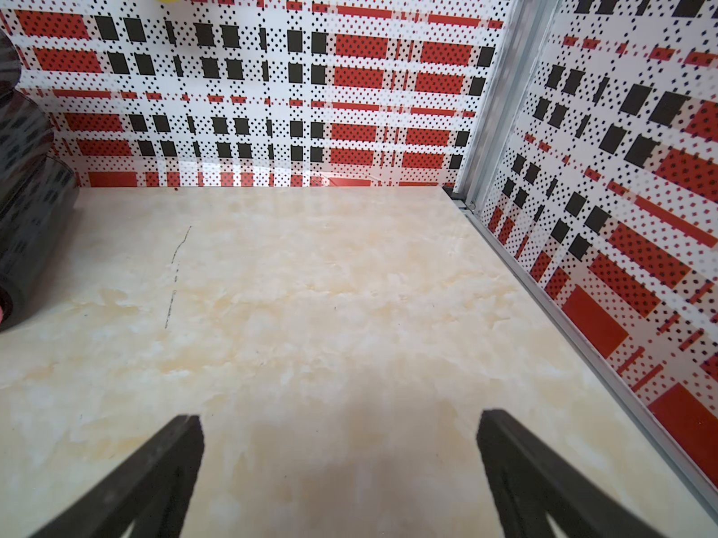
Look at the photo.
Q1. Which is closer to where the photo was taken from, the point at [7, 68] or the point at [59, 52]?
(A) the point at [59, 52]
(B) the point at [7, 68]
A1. (B)

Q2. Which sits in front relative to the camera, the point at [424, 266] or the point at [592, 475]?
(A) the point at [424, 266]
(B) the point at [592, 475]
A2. (B)

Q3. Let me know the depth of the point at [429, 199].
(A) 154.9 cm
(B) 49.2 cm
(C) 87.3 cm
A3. (B)

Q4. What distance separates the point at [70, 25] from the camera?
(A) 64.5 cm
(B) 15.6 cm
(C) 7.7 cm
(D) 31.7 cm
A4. (D)

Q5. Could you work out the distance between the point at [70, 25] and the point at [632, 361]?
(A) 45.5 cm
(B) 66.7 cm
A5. (B)

